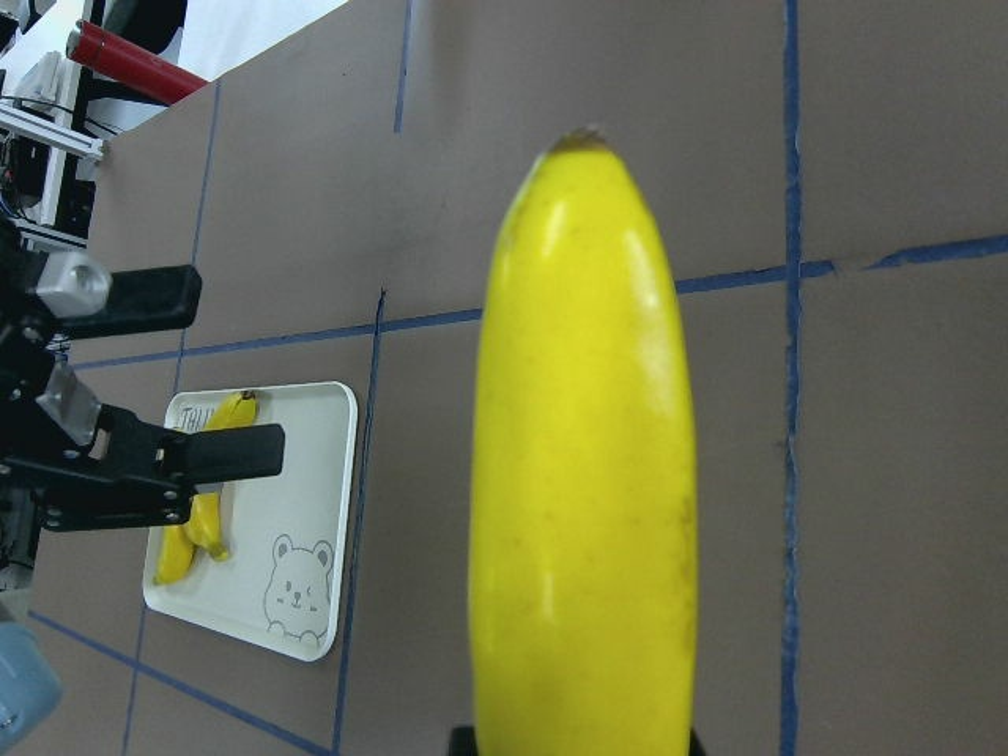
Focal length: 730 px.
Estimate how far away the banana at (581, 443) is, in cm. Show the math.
Actual size ≈ 3.8 cm
Edges: (474, 443), (693, 443)
Apparent size = 693 − 474 = 219 px
Depth = focal length × actual size ÷ apparent size = 730 × 3.8 ÷ 219 = 12.7 cm
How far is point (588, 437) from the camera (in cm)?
11.8
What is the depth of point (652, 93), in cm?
55.4
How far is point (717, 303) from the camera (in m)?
0.492
